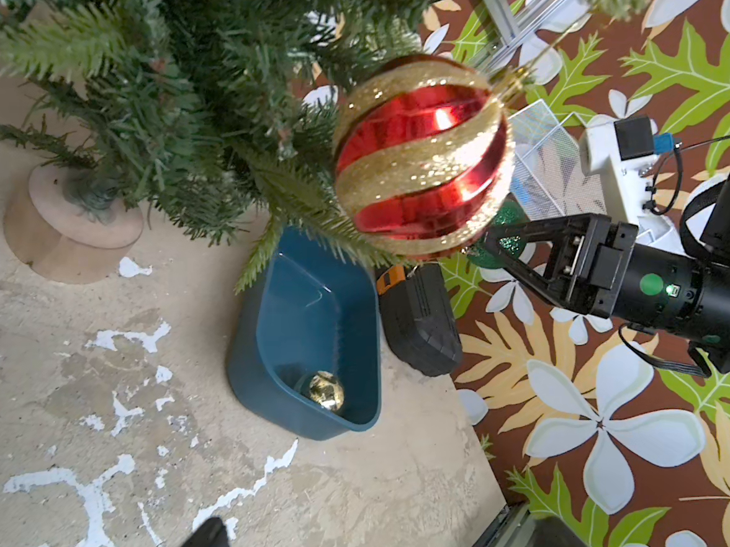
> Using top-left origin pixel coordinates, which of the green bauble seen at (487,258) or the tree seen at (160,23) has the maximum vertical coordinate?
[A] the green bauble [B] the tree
A
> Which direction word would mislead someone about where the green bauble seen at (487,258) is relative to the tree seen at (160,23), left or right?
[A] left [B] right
A
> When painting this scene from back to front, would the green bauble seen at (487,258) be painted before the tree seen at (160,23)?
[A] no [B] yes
B
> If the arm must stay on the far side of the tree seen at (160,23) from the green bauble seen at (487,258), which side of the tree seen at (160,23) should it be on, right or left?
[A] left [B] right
A
